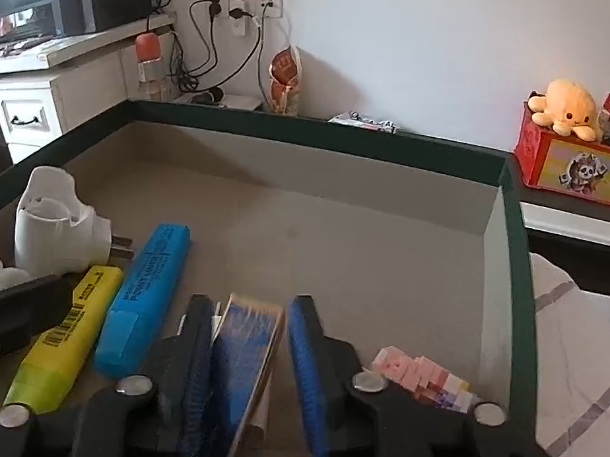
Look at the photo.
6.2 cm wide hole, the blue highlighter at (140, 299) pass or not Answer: yep
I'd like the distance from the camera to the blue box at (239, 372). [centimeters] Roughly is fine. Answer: 10 cm
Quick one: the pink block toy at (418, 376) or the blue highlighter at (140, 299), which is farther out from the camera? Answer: the blue highlighter
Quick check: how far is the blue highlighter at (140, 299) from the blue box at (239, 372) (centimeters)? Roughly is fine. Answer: 9 cm
